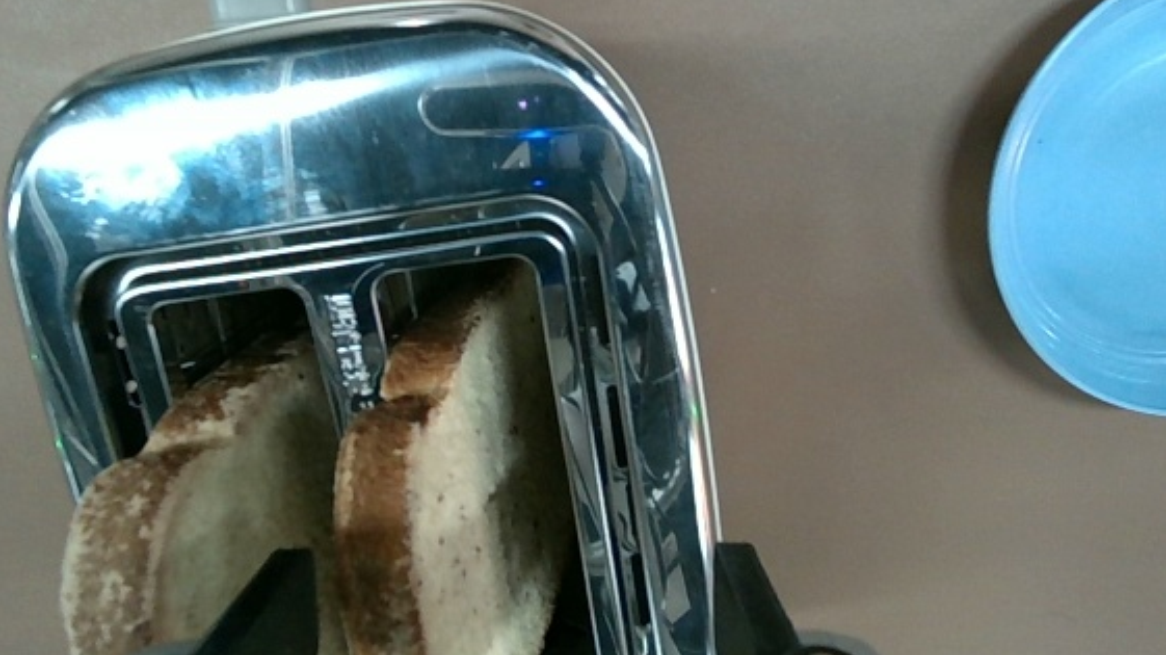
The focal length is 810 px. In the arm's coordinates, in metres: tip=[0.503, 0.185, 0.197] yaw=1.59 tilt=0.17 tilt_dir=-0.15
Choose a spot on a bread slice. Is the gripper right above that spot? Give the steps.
Bread slice: at (452, 498)
Spot straight below the gripper: (530, 481)
Error right in the picture ≈ -0.014 m
Error up in the picture ≈ 0.012 m (as if seen from straight overhead; perspective puts the point's pixel below the landing spot)
Picture right, in the arm's axes = (cos(yaw), sin(yaw)) = (cos(1.59), sin(1.59)) = (-0.019, 1.000)
Picture up, in the arm's axes = (-sin(yaw), cos(yaw)) = (-1.000, -0.019)
Move = error right × picture right + error up × picture up = -0.014 × (-0.019, 1.000) + 0.012 × (-1.000, -0.019) = (-0.012, -0.014) m
New position = tip + move = (0.503, 0.185) + (-0.012, -0.014) = (0.491, 0.171) m
Length of the move = √((-0.012)² + (-0.014)²) = 0.018 m
Lined up (within 0.02 m)? 0.018 < 0.02, so yes
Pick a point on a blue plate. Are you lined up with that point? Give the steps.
Blue plate: at (1108, 188)
Spot straight below the gripper: (530, 481)
Error right in the picture ≈ 0.237 m
Error up in the picture ≈ 0.044 m
Picture right, in the arm's axes = (cos(yaw), sin(yaw)) = (cos(1.59), sin(1.59)) = (-0.019, 1.000)
Picture up, in the arm's axes = (-sin(yaw), cos(yaw)) = (-1.000, -0.019)
Move = error right × picture right + error up × picture up = 0.237 × (-0.019, 1.000) + 0.044 × (-1.000, -0.019) = (-0.049, 0.236) m
New position = tip + move = (0.503, 0.185) + (-0.049, 0.236) = (0.454, 0.421) m
Length of the move = √((-0.049)² + 0.236²) = 0.241 m
Lined up (within 0.02 m)? 0.241 ≥ 0.02, so no
